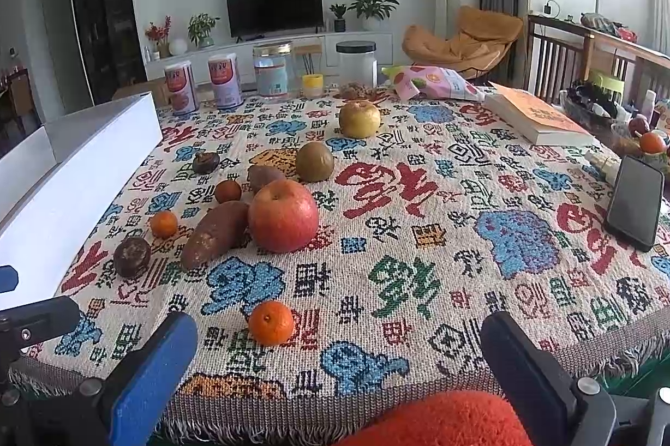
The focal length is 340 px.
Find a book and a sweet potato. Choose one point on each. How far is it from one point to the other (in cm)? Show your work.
Book: pixel (524, 111), depth ≈ 50.8 cm
Sweet potato: pixel (221, 229), depth ≈ 30.2 cm
Offset across the image ≈ 48.2 cm
Depth offset = 50.8 − 30.2 = 20.6 cm
Straight-line distance = √(offset across the image² + depth offset²) = √(48.2² + 20.6²) = 52.4 cm
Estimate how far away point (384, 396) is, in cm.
19.7
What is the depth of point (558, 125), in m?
0.474
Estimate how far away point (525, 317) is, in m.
0.232
